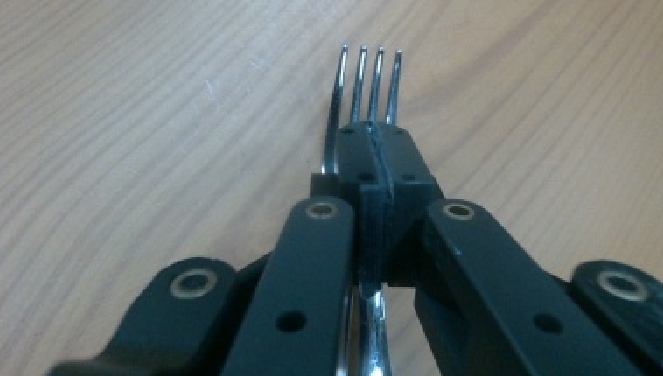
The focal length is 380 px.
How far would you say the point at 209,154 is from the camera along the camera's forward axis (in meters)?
0.11

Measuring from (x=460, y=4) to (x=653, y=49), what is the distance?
92 millimetres

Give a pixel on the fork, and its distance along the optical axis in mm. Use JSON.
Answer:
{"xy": [375, 83], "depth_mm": 125}

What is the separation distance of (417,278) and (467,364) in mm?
27

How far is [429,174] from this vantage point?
0.282 feet

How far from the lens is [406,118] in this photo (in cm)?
12.7

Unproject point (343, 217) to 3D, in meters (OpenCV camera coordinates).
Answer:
(0.003, 0.006, 0.076)

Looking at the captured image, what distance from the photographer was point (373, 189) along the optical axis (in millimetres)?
83

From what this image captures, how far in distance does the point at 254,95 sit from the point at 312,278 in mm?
74

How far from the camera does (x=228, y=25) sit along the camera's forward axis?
117 millimetres

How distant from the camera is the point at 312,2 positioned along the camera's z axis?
0.405 ft

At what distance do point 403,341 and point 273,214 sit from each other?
0.191ft

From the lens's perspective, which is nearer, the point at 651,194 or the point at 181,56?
the point at 181,56

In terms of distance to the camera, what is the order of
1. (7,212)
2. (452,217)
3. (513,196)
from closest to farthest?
(452,217) < (7,212) < (513,196)

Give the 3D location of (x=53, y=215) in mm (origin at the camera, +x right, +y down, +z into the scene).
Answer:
(-74, 7, 103)

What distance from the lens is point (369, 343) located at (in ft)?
0.32

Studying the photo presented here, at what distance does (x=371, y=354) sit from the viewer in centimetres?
9.8

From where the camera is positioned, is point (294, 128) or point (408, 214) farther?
point (294, 128)
